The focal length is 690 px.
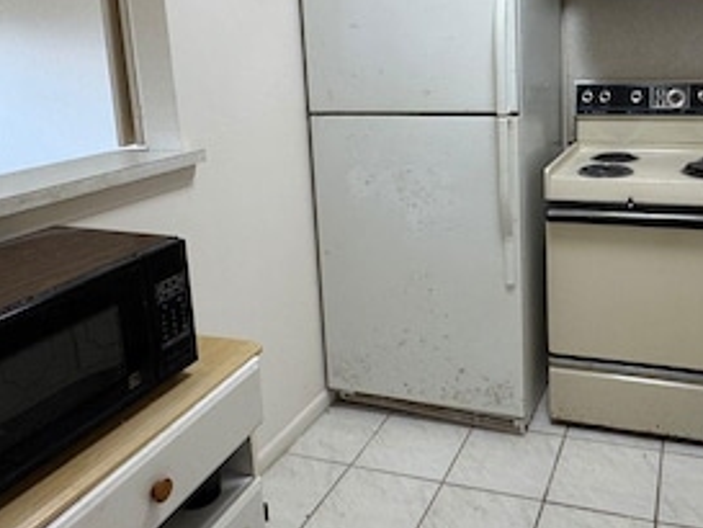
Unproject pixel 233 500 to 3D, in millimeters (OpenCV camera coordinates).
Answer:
(-211, 448, 1558)

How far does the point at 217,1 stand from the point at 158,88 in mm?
308

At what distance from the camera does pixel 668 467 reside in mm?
2176

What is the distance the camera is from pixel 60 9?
2973 millimetres

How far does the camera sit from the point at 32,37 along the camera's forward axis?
10.2 ft

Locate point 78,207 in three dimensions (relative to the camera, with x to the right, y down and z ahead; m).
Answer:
(-0.60, -0.15, 1.74)

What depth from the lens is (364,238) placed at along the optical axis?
2.47 meters

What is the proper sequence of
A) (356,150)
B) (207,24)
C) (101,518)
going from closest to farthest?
(101,518), (207,24), (356,150)

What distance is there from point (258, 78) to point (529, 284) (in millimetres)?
1116

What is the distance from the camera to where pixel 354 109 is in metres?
2.33

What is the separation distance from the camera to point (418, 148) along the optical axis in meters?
2.25

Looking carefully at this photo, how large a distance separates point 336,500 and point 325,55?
4.58ft

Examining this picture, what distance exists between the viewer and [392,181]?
2345 mm

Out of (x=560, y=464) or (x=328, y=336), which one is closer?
(x=560, y=464)

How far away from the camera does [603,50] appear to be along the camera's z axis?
2510 mm

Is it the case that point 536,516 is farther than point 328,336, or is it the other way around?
point 328,336

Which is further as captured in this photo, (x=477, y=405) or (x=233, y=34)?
(x=477, y=405)

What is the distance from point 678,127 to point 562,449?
48.1 inches

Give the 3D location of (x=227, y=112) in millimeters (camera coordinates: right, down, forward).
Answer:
(-350, -460, 2105)

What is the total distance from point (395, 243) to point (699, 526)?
1239mm

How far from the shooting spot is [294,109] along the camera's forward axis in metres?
2.38

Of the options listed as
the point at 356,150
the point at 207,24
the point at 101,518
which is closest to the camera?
the point at 101,518

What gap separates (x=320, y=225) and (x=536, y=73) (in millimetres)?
935
